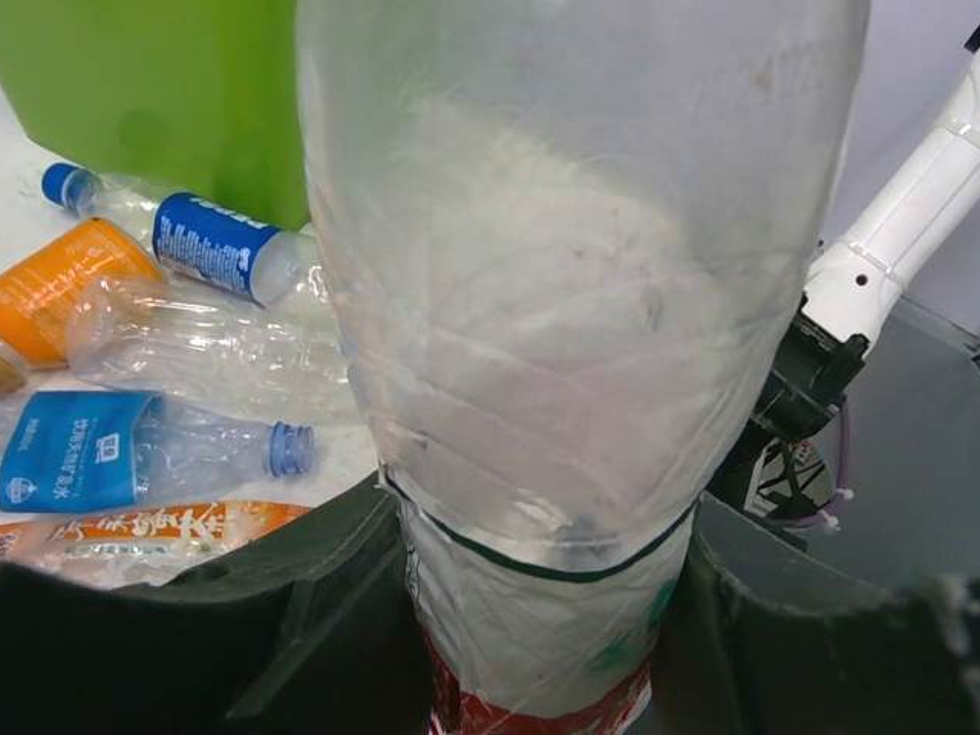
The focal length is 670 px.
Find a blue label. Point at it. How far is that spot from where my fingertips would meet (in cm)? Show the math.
Where the fingertips would meet: pixel (540, 451), depth ≈ 14.9 cm
Blue label: pixel (68, 458), depth ≈ 35.6 cm
Ahead = object depth - fingertip depth = 35.6 - 14.9 = 20.7 cm
Right of the fingertips ≈ -26.4 cm
Down from the fingertips ≈ 2.8 cm
Distance = sqrt(ahead^2 + right^2 + down^2) = sqrt(20.7^2 + (-26.4)^2 + 2.8^2) = 33.7 cm
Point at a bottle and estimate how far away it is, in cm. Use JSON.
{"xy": [14, 343], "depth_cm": 37.8}
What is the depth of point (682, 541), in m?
0.087
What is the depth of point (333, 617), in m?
0.074
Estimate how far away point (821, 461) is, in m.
0.548
